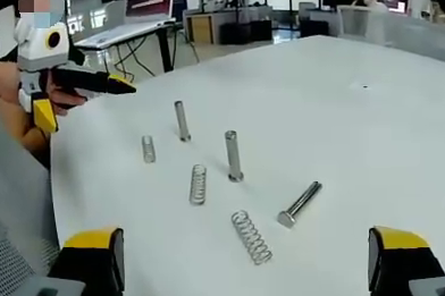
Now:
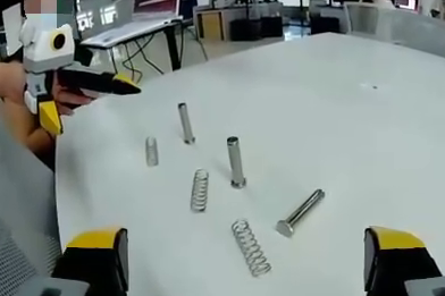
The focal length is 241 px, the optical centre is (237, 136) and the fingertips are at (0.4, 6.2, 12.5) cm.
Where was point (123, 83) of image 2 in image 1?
[118, 82]
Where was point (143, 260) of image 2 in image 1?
[138, 262]
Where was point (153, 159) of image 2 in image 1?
[150, 156]
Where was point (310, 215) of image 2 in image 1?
[309, 206]
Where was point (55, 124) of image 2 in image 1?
[49, 121]
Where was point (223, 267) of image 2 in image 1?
[224, 257]
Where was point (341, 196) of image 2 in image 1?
[337, 189]
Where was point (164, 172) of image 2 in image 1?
[161, 169]
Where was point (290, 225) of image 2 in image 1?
[290, 215]
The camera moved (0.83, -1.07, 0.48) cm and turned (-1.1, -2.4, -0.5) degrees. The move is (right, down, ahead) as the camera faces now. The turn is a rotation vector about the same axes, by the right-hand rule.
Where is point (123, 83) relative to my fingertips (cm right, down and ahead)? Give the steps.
Match in image 1: (118, 82)
Lens distortion: too large to triangulate
Depth ≈ 29.4 cm
Right of the camera ≈ -15.4 cm
Down from the camera ≈ -7.2 cm
From the fingertips = (right, down, depth) - fingertips = (-15.4, -7.2, 29.4) - (0.4, 6.2, 12.5) = (-15.8, -13.4, 16.9) cm
If I closed now, would that point be between the fingertips? no
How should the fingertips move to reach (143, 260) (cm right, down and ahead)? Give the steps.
Match in image 1: (138, 262)
Lens distortion: too large to triangulate
Depth ≈ 18.1 cm
Right of the camera ≈ -8.3 cm
Down from the camera ≈ 11.0 cm
From the fingertips = (right, down, depth) - fingertips = (-8.3, 11.0, 18.1) - (0.4, 6.2, 12.5) = (-8.7, 4.8, 5.6) cm
If I closed now, would that point be between the fingertips? no
